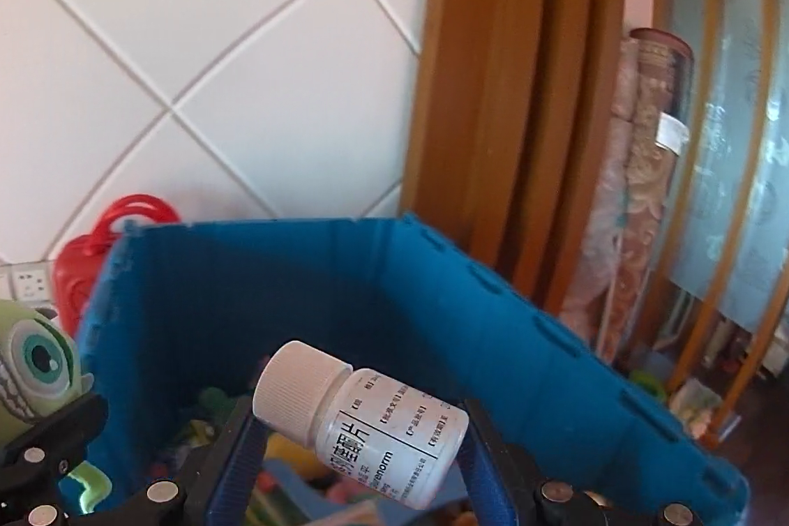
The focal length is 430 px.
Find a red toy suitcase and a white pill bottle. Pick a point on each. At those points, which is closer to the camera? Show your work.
Red toy suitcase: pixel (80, 260), depth ~ 54.1 cm
White pill bottle: pixel (370, 427), depth ~ 9.1 cm
Compare the depths: 9.1 < 54.1
Answer: white pill bottle
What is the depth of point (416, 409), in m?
0.093
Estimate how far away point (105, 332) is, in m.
0.293
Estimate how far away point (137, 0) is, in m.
0.509
